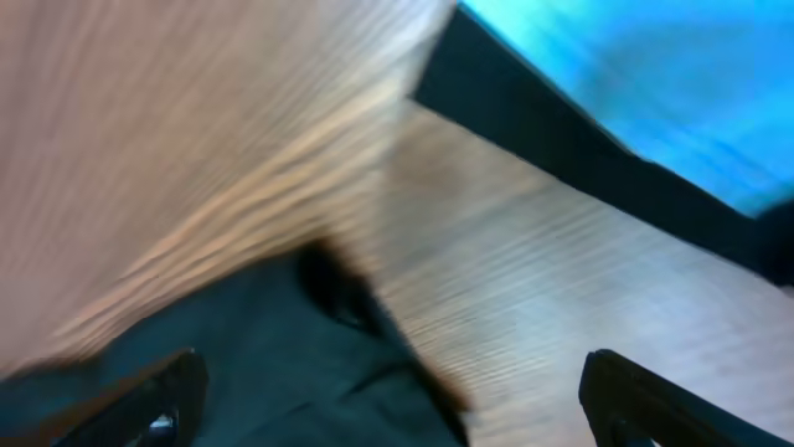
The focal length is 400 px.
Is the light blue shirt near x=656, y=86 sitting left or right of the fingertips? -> Right
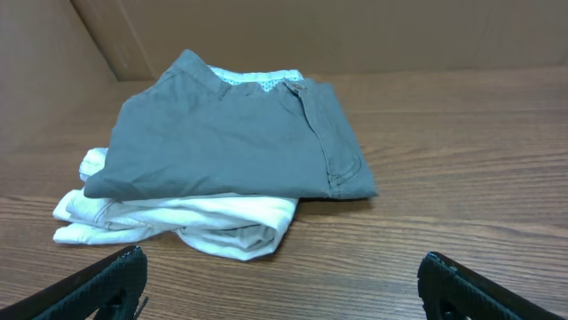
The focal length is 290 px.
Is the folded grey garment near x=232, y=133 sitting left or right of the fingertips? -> Left
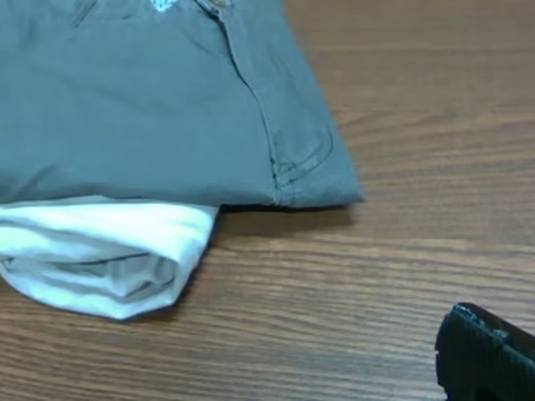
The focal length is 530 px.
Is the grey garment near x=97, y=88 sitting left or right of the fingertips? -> Left
